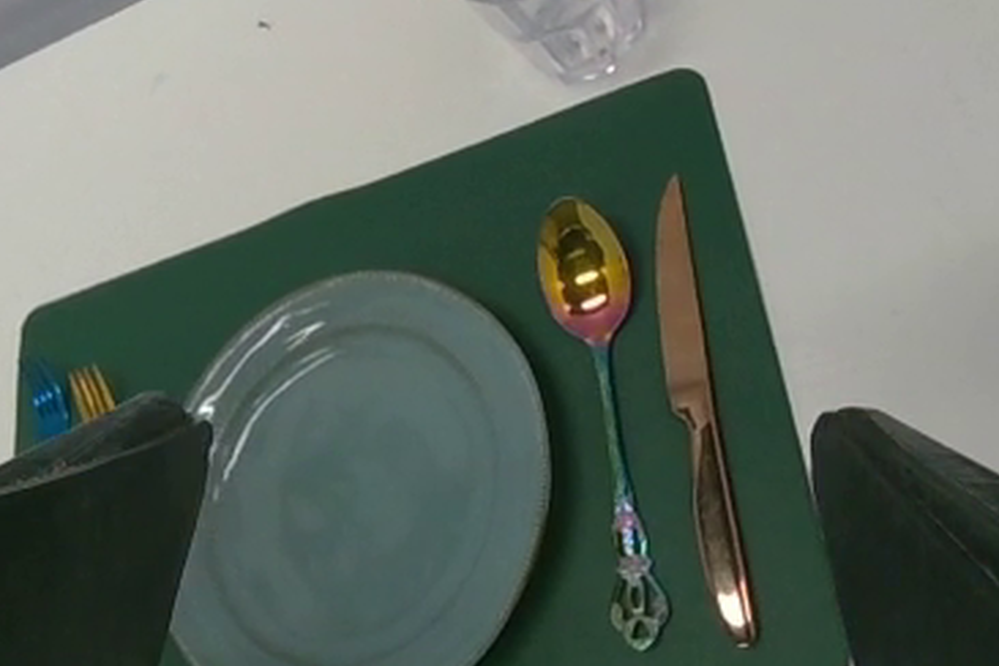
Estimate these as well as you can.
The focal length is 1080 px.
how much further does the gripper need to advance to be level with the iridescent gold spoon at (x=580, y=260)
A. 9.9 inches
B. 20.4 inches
A
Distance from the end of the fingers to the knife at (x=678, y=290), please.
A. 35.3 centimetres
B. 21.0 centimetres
A
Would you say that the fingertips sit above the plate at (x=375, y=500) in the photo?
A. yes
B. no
A
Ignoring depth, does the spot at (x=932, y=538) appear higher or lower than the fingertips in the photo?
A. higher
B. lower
B
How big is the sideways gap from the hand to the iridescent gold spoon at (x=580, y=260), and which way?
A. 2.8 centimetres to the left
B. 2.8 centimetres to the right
B
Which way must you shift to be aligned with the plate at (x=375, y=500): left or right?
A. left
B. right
A
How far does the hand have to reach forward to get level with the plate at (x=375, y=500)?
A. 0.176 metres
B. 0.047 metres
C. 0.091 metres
A
